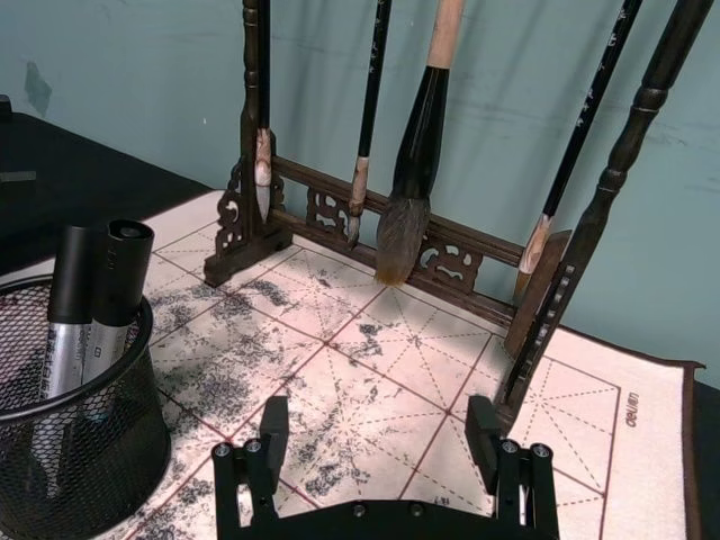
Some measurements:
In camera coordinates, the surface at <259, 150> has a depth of 12.5 inches.
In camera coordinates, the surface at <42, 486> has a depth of 7.0 inches.
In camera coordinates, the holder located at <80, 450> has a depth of 7.0 inches.
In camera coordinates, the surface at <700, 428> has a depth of 11.5 inches.
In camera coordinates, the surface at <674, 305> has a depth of 13.2 inches.
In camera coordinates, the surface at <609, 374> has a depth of 12.9 inches.
